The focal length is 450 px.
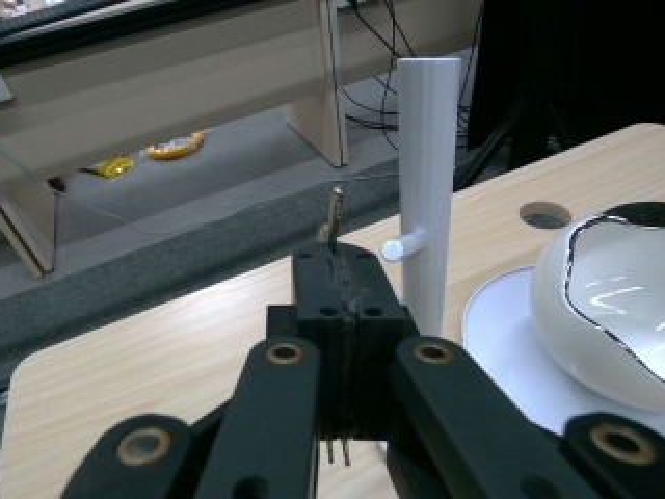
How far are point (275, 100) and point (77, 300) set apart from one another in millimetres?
913

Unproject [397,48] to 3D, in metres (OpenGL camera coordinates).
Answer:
(0.235, 0.731, -1.663)

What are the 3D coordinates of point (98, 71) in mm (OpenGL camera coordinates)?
(-656, 499, -1210)

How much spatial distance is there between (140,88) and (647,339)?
1.353 meters

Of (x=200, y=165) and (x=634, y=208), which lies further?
(x=200, y=165)

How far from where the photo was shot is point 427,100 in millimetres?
148

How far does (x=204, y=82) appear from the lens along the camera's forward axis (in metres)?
1.375

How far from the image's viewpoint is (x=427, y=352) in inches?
2.98

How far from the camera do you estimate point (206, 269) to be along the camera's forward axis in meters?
1.397

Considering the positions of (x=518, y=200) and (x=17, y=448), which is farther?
(x=518, y=200)

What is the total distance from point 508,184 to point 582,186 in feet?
0.258

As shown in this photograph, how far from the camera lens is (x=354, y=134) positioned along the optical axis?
2.017 metres

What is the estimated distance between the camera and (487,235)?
48.0 cm

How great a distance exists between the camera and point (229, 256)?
1.436 m

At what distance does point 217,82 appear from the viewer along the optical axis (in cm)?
139.5

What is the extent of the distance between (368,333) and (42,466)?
35.8 centimetres

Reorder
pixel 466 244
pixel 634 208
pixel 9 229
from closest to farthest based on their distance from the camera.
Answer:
pixel 634 208 < pixel 466 244 < pixel 9 229

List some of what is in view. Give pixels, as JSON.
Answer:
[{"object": "short side peg", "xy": [404, 246]}]
